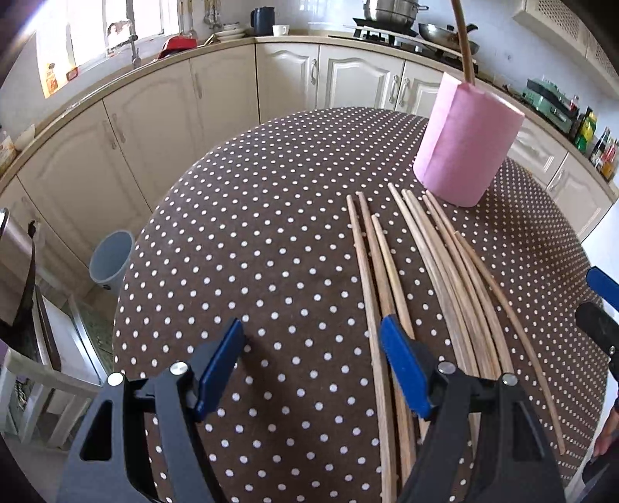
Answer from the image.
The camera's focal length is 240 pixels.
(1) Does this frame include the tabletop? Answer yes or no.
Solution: yes
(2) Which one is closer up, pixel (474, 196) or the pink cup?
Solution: That's the pink cup.
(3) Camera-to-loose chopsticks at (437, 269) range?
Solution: 6.8 inches.
